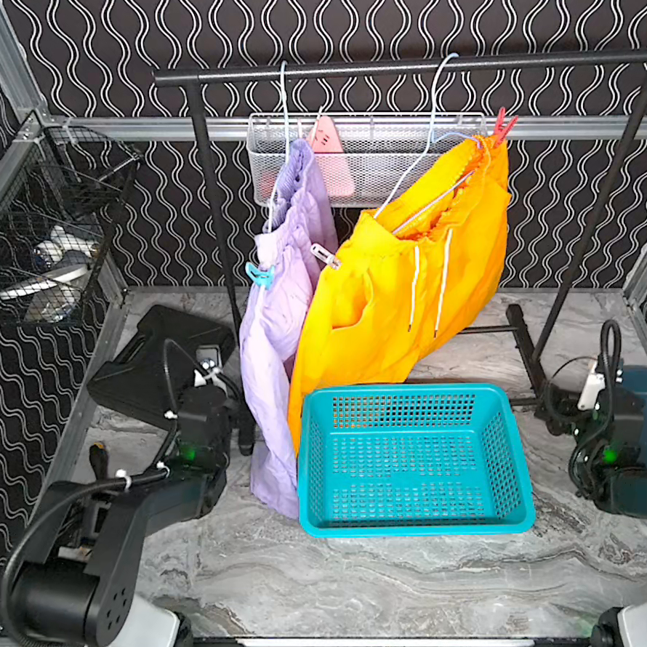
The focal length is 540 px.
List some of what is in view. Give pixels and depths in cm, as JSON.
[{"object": "red clothespin", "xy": [502, 130], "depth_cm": 79.1}, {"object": "white clothespin", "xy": [315, 248], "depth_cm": 62.9}, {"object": "orange shorts", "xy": [409, 280], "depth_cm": 80.1}, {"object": "lilac shorts", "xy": [270, 314], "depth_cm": 62.7}, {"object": "teal clothespin", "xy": [259, 276], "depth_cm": 57.5}, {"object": "pink object in basket", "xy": [332, 164], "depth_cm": 87.9}]
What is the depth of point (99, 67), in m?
0.893
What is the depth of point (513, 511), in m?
0.848
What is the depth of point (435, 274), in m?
0.860
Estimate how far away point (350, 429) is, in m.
0.993
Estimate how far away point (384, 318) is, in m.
0.824
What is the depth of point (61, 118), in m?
0.940
